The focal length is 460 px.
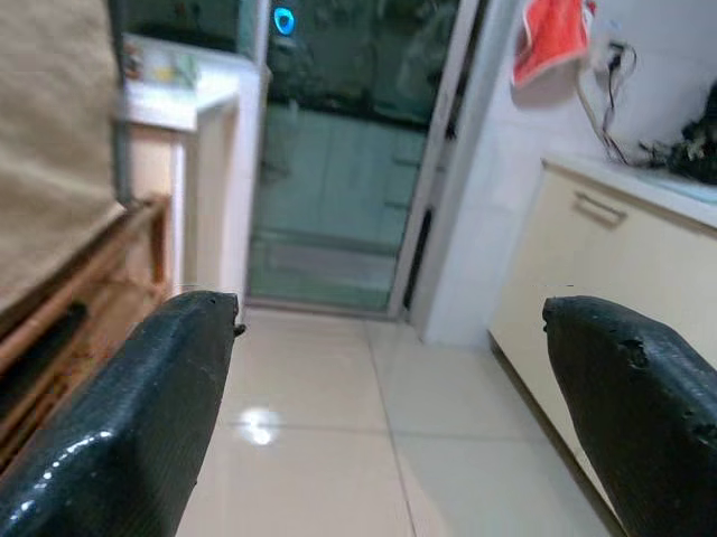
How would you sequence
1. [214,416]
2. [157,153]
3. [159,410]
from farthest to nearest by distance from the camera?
[157,153], [214,416], [159,410]

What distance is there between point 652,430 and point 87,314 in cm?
62.6

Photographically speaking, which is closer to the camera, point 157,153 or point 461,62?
point 157,153

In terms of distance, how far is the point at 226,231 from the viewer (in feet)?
4.25

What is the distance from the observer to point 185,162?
795 millimetres

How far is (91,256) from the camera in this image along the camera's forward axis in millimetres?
562

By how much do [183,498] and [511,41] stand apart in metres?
1.34

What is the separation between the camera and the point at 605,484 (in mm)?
82

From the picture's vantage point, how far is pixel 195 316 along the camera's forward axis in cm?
7.9

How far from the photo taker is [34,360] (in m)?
0.46

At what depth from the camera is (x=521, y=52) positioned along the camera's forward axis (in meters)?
1.18

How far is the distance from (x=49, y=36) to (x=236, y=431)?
2.813 feet

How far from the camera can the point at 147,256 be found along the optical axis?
0.79 metres

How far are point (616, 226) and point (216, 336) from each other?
44.28 inches

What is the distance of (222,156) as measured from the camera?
114.4 cm

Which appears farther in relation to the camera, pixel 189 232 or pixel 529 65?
pixel 529 65

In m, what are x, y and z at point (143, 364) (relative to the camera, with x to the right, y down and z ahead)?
(-0.031, 0.015, 0.066)

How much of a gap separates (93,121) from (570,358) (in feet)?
1.90

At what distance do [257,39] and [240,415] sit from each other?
94.9cm

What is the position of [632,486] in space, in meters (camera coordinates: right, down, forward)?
(0.044, 0.036, 0.073)

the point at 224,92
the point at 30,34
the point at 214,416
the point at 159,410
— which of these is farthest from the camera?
the point at 224,92

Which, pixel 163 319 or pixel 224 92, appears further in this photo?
pixel 224 92

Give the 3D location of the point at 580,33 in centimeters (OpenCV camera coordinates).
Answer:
(54.7, -57.0, 110.6)
